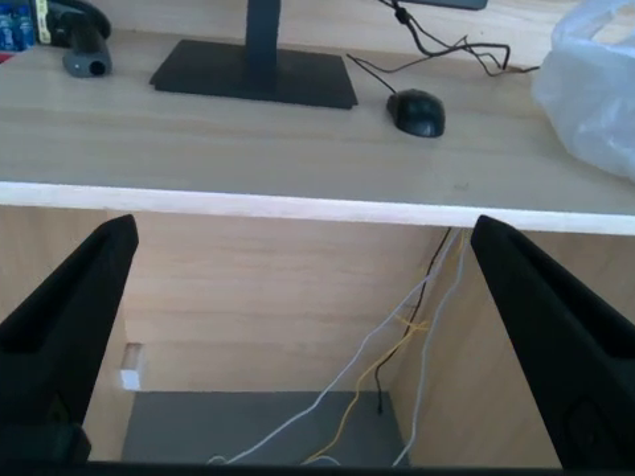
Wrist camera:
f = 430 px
How far is the surface at (250,115) from me, looking through this camera? Answer: 43.1 centimetres
Need to know if the surface at (97,246) is further from the camera than the surface at (203,155). Answer: No
Which lies at the greater depth: the surface at (24,398) or the surface at (451,257)? Answer: The surface at (451,257)
